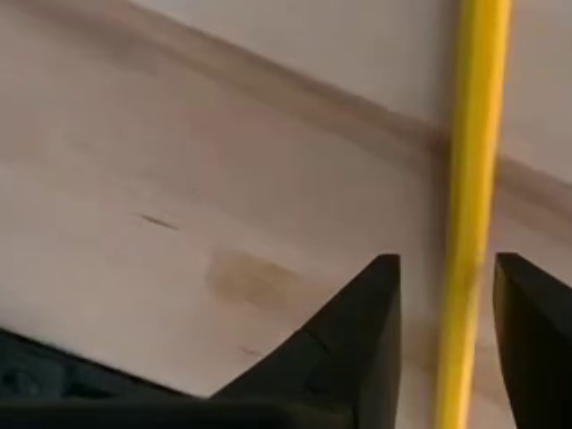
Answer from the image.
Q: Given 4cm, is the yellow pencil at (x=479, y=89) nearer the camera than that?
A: no
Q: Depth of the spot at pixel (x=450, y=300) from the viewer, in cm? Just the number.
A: 11.9
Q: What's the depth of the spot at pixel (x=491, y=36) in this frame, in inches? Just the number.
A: 3.5
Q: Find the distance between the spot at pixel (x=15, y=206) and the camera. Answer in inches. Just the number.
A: 5.5
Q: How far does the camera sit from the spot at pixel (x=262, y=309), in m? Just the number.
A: 0.138
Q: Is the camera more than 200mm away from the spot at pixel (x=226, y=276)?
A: no
